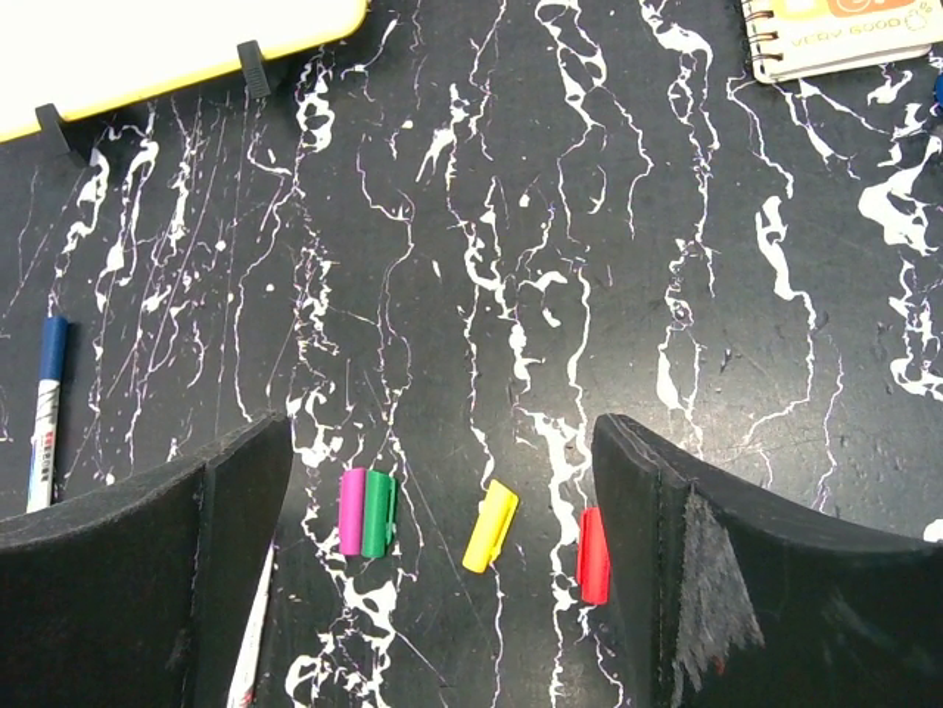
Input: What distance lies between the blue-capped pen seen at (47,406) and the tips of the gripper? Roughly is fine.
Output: roughly 32 centimetres
